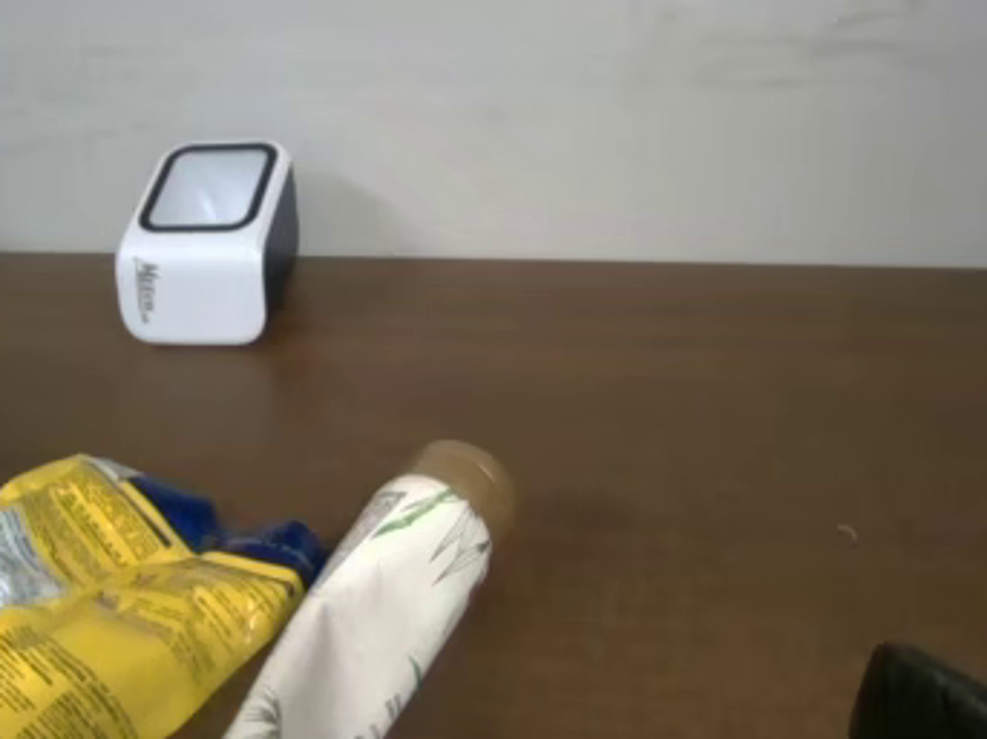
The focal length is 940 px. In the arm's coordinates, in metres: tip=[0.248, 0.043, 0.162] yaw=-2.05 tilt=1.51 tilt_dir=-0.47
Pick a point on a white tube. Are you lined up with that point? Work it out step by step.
White tube: at (355, 654)
Where the gripper would land if lowered vertically: below the image
Gap right in the image: about -0.017 m
Gap up in the image: about 0.134 m
Image right, in the arm's axes = (cos(yaw), sin(yaw)) = (cos(-2.05), sin(-2.05)) = (-0.461, -0.887)
Image up, in the arm's axes = (-sin(yaw), cos(yaw)) = (0.887, -0.461)
Move = gap right * image right + gap up * image up = -0.017 * (-0.461, -0.887) + 0.134 * (0.887, -0.461) = (0.127, -0.047) m
Goal = tip + move = (0.248, 0.043) + (0.127, -0.047) = (0.375, -0.004) m
Length of the move = sqrt(0.127^2 + (-0.047)^2) = 0.135 m
Lined up (within 0.02 m)? 0.135 >= 0.02, so no
